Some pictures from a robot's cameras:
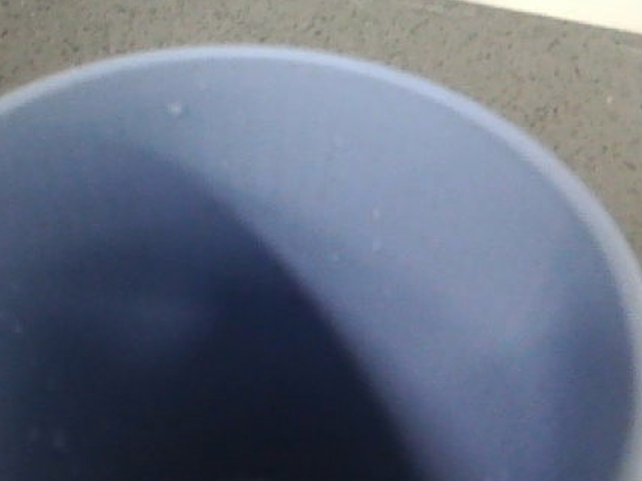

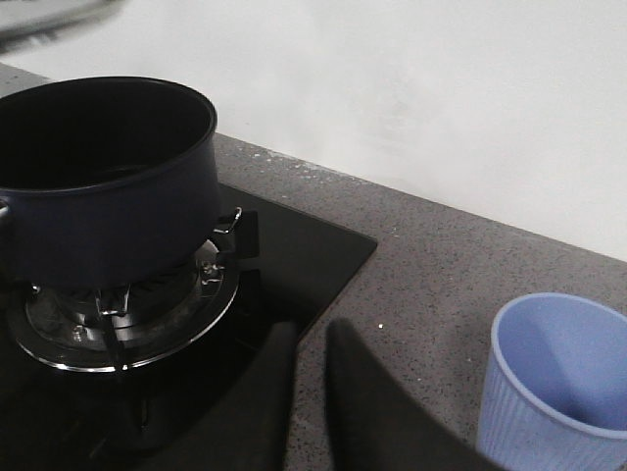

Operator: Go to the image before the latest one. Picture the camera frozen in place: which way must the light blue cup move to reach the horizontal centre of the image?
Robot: right
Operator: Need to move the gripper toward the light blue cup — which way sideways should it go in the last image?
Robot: right
